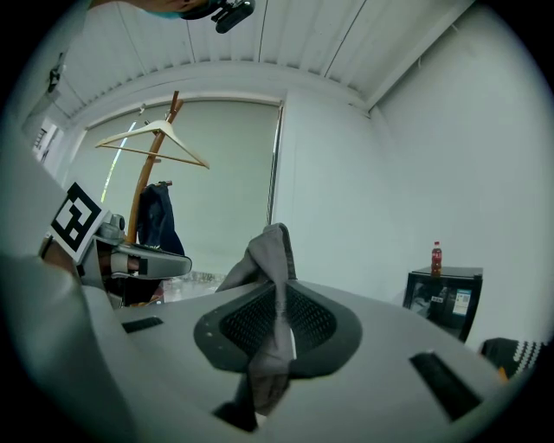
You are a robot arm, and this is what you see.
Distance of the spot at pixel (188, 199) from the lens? Approximately 856 millimetres.
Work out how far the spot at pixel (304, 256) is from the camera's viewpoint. 720 millimetres, roughly.
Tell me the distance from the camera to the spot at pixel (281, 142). About 869 millimetres from the camera.
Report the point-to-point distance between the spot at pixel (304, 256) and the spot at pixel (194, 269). I'd say 755 millimetres.
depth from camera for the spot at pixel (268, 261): It's about 104 millimetres away.
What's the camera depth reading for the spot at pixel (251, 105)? I'd say 1117 millimetres.
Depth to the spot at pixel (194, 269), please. 788 millimetres or so.
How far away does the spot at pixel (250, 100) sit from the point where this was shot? Depth: 1104 millimetres.
